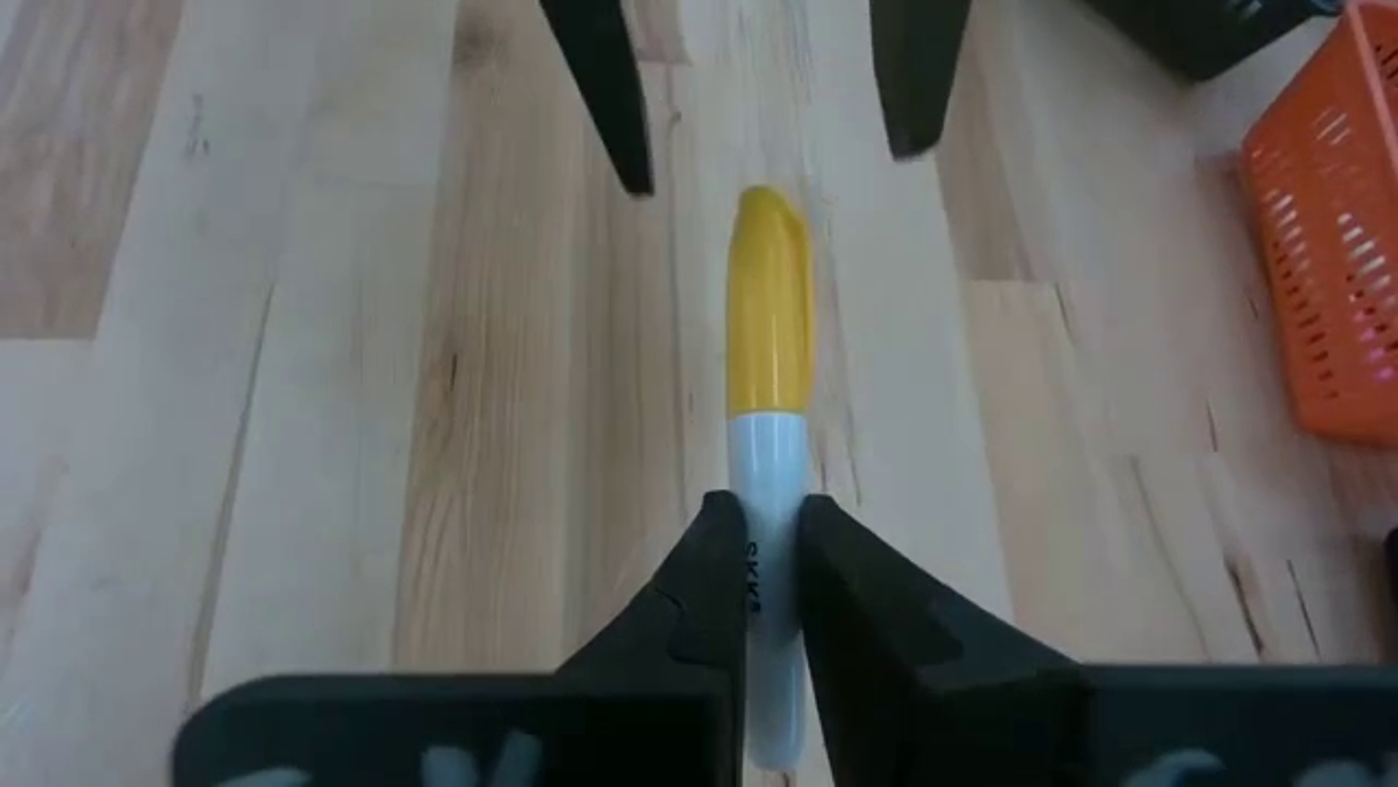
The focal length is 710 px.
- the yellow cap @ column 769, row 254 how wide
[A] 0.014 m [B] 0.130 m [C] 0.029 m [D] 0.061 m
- A
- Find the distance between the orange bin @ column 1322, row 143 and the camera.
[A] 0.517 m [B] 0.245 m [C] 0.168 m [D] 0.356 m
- B
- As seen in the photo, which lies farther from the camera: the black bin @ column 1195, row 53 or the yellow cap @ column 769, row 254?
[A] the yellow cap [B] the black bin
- B
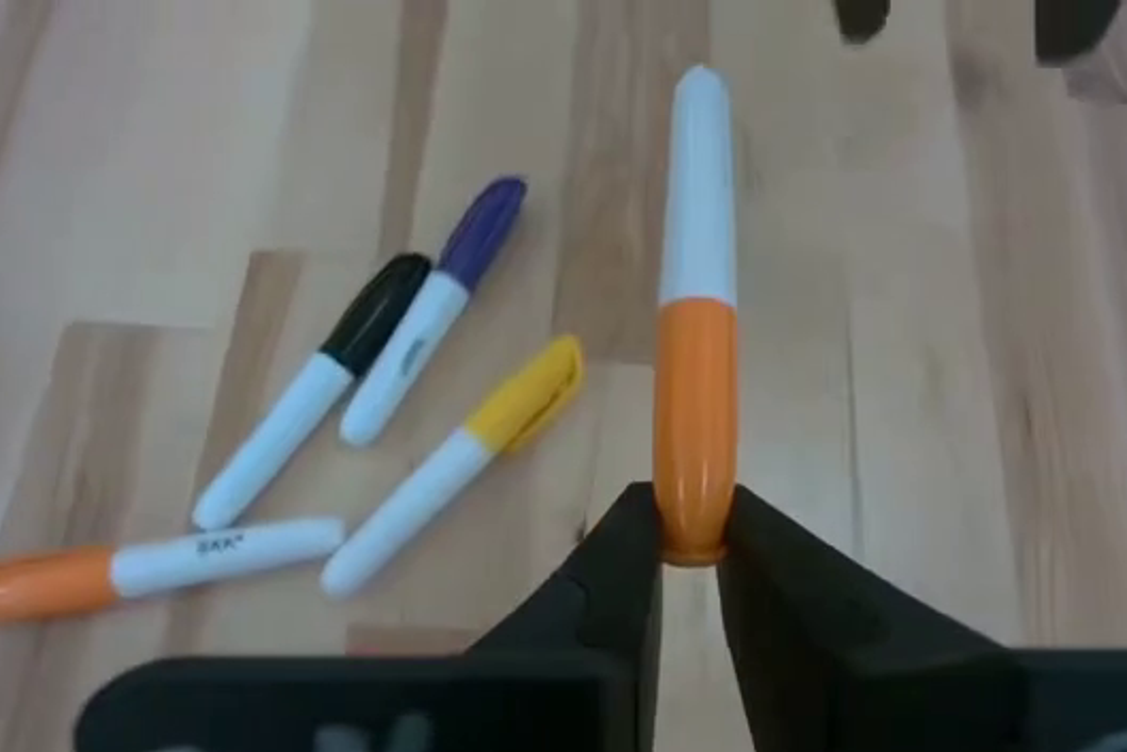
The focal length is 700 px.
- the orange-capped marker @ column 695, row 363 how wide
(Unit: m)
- 0.011 m.
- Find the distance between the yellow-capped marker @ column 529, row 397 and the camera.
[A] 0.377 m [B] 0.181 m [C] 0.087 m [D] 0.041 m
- B
